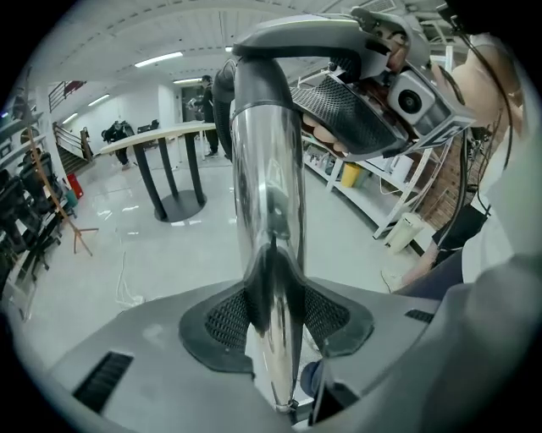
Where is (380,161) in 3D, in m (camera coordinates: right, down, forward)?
(1.047, -0.556, 0.996)

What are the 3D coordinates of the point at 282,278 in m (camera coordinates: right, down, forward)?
(0.005, 0.041, 0.079)

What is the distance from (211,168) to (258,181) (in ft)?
7.468

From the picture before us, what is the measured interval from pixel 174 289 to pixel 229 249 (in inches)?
16.98

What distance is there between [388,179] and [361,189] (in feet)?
2.205

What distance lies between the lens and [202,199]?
3.879ft

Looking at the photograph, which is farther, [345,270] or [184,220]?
[184,220]

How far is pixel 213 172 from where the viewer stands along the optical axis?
1.835m

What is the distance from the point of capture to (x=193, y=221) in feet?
3.249

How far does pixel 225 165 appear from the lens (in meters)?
2.098

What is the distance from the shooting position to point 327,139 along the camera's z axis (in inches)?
3.78

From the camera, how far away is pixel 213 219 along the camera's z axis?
1051 millimetres

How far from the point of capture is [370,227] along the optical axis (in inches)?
47.79

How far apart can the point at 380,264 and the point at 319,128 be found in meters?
1.232

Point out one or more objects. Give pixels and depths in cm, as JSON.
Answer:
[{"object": "chrome tube", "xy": [267, 169], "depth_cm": 7.9}]

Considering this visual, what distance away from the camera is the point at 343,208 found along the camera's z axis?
1448 millimetres

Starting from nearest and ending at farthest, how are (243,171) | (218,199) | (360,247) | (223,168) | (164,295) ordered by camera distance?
(243,171)
(164,295)
(360,247)
(218,199)
(223,168)

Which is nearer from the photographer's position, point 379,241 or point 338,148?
point 338,148
